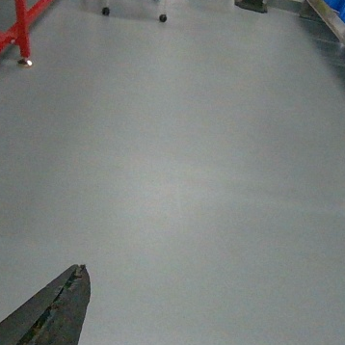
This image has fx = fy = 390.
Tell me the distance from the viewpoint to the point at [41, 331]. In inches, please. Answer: 3.1 in
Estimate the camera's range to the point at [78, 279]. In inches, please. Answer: 3.7 in
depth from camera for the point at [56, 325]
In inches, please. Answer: 3.3 in
